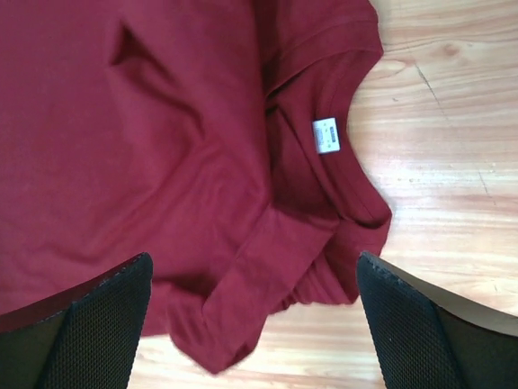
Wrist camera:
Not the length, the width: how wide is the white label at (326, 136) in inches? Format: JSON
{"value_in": 0.7}
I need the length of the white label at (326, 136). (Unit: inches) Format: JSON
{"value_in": 1.0}
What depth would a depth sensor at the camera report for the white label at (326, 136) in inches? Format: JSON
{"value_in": 10.9}
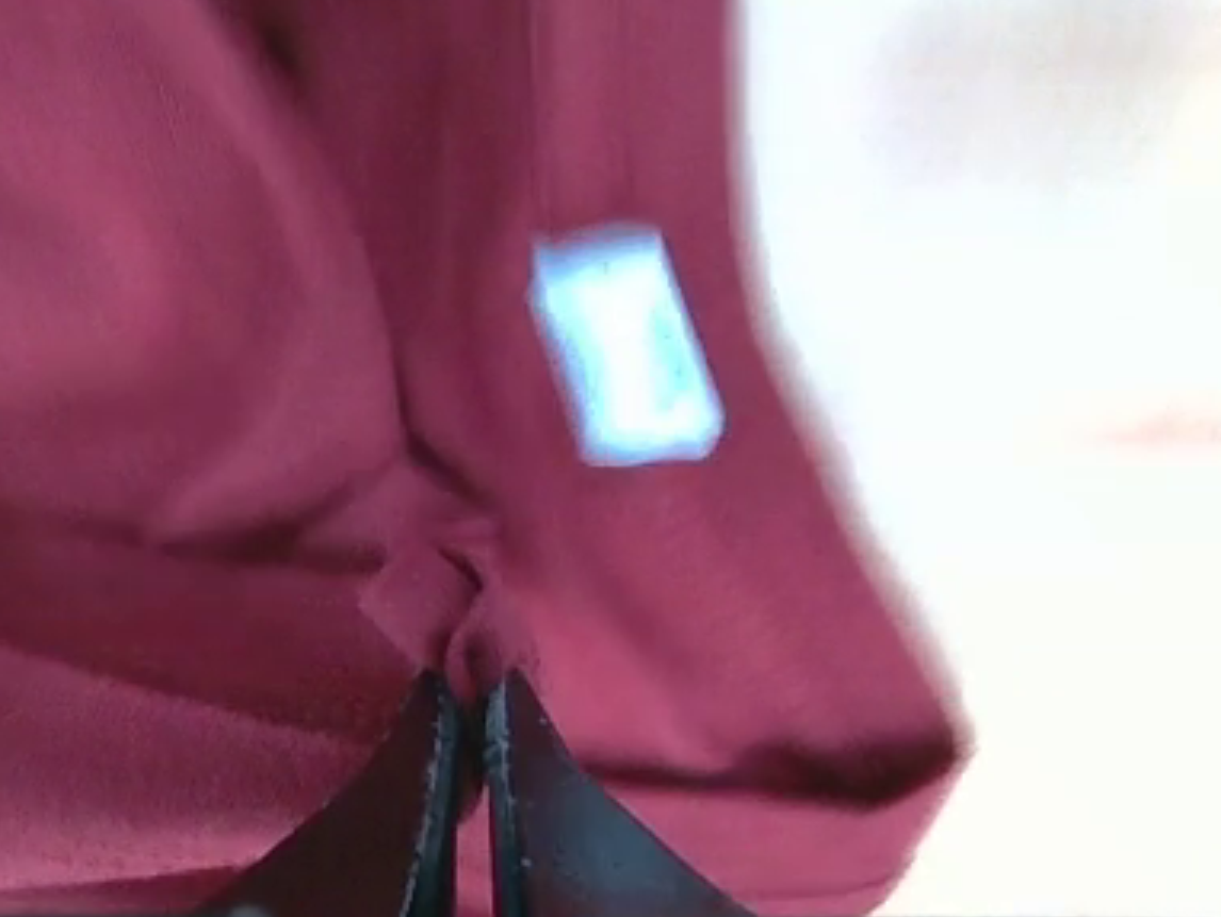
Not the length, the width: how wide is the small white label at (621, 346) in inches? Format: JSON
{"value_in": 0.7}
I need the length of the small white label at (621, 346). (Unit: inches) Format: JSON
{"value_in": 1.3}
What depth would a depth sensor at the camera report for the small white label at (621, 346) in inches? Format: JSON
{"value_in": 6.5}
